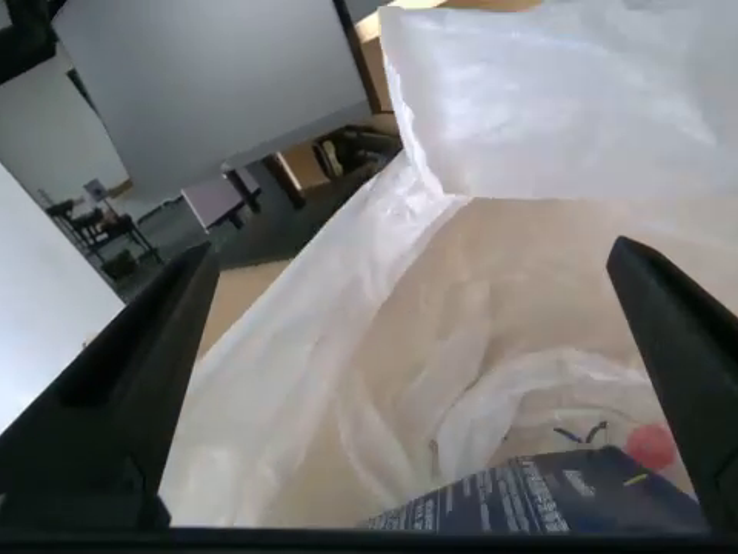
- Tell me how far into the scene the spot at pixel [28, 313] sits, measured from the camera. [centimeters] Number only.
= 247.4
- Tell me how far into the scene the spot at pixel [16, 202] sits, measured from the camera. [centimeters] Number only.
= 241.4
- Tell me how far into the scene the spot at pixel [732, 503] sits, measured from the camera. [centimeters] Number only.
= 7.6
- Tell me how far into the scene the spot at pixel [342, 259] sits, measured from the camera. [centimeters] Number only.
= 20.7
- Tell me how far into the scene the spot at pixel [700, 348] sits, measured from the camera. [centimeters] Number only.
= 8.4
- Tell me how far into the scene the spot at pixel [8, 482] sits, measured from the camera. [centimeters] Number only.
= 6.4
